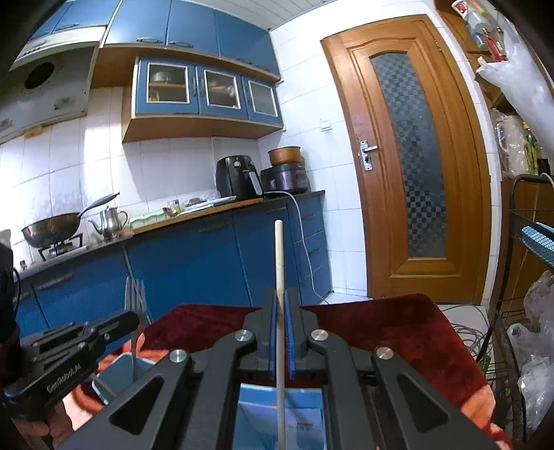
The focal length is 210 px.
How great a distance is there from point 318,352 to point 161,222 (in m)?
0.678

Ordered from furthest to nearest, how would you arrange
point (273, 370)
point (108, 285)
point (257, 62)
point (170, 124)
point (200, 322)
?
point (257, 62)
point (170, 124)
point (108, 285)
point (200, 322)
point (273, 370)

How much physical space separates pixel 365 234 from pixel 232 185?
0.851m

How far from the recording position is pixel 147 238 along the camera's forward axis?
0.612m

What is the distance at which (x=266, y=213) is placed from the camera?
104.2 centimetres

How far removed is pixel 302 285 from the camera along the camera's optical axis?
128.5 cm

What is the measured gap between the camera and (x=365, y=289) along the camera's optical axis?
1.416 m

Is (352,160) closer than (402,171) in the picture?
No

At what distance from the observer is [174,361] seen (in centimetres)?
5.9

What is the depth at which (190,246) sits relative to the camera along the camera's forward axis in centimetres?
73.8

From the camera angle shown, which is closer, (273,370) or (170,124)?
(273,370)

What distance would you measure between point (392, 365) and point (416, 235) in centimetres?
125.3

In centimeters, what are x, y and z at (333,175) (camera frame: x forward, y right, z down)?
(134.0, 37.7, -43.4)

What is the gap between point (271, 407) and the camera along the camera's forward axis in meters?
0.112

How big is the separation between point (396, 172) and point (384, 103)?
0.416 metres

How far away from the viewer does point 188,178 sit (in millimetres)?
1218

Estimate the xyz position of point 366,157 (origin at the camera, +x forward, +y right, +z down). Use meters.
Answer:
(1.080, 0.511, -0.475)

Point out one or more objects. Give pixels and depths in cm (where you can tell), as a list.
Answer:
- dark countertop [225,209]: 83.5 cm
- black air fryer [237,176]: 112.9 cm
- range hood [45,76]
- wok [52,232]
- rice cooker [285,178]: 130.5 cm
- steel teapot [110,217]: 80.5 cm
